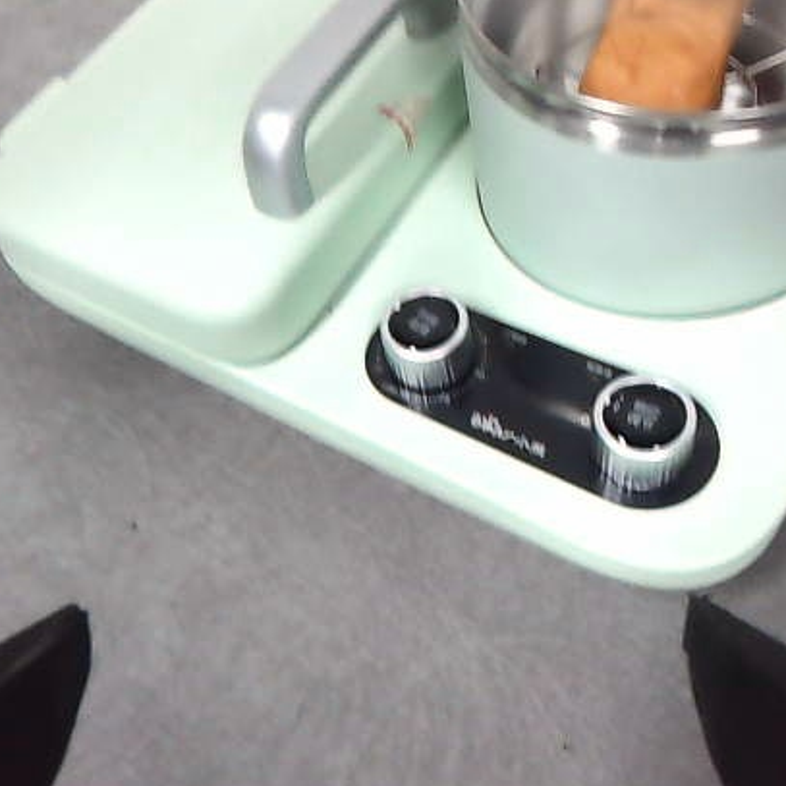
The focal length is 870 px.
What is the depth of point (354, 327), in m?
0.344
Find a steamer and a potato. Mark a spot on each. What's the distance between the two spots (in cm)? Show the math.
Steamer: pixel (680, 201), depth ≈ 27.4 cm
Potato: pixel (661, 39), depth ≈ 29.0 cm
Gap across the image ≈ 5.8 cm
Depth gap = 29.0 - 27.4 = 1.6 cm
Total distance = √(gap across the image² + depth gap²) = √(5.8² + 1.6²) = 6.0 cm
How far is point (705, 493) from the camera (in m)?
0.288
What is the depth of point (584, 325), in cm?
32.9
